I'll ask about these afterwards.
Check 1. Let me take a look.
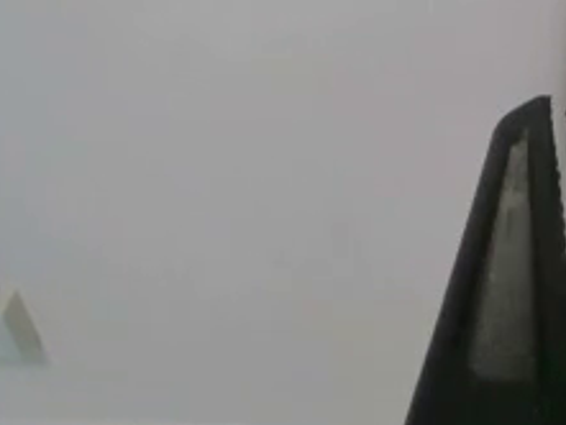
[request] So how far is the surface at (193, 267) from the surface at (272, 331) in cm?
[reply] 9.1 cm
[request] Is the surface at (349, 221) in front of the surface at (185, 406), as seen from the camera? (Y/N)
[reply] Y
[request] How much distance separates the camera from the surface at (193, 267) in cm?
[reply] 69.3 cm
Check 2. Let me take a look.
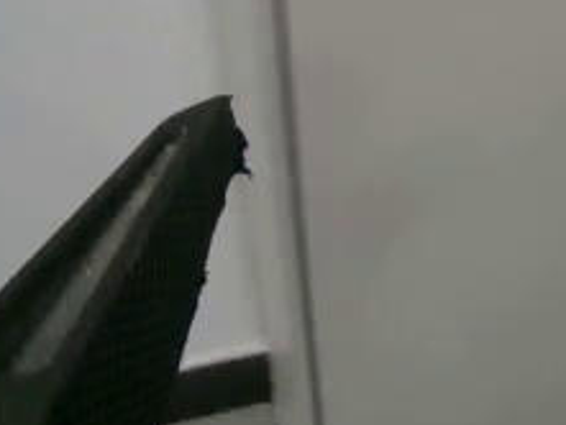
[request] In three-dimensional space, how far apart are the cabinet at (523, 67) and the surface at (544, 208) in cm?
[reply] 8.2 cm
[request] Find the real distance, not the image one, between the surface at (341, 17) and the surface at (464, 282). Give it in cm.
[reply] 15.8 cm
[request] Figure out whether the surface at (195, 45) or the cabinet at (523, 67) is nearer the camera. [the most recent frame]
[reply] The cabinet at (523, 67)
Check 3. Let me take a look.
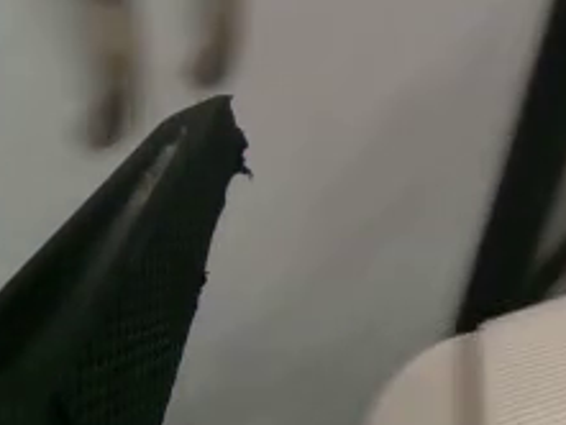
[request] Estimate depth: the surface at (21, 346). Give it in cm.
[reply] 9.3 cm
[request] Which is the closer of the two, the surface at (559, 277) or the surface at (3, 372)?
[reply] The surface at (3, 372)
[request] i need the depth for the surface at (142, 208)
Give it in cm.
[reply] 10.6 cm
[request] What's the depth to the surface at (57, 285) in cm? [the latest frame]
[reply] 9.7 cm
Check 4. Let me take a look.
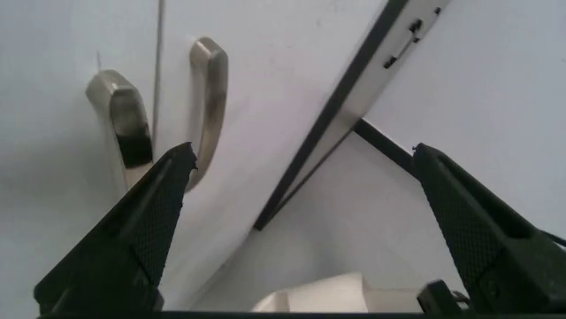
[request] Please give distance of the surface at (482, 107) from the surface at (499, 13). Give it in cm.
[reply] 27.4 cm
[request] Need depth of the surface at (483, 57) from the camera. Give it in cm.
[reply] 84.3 cm
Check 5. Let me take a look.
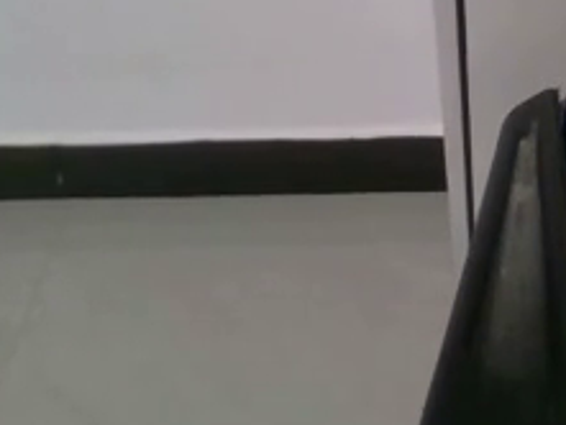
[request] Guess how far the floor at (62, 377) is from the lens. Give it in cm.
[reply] 62.2 cm
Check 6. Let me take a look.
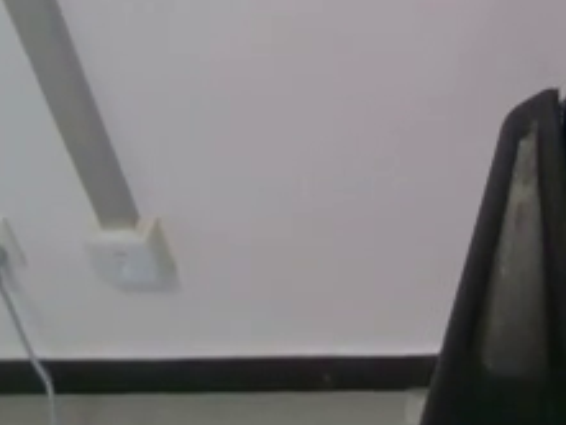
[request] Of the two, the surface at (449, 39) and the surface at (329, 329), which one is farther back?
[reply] The surface at (329, 329)
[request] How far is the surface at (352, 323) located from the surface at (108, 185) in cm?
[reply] 25.8 cm
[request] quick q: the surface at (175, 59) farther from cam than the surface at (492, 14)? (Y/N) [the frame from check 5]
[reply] Y
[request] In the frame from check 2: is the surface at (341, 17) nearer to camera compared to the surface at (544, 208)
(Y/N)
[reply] Y
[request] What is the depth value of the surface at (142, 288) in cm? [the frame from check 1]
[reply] 71.9 cm
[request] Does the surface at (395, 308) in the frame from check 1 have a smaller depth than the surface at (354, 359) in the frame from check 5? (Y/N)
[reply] N
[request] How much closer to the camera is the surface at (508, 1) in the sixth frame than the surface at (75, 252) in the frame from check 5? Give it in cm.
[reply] 12.4 cm
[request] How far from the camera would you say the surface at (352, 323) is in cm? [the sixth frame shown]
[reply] 81.6 cm
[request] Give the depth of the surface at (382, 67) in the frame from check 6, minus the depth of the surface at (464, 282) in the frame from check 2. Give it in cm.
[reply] 21.7 cm
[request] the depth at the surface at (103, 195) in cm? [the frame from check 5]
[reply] 68.9 cm
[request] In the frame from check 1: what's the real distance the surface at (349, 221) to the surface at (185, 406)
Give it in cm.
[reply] 28.6 cm
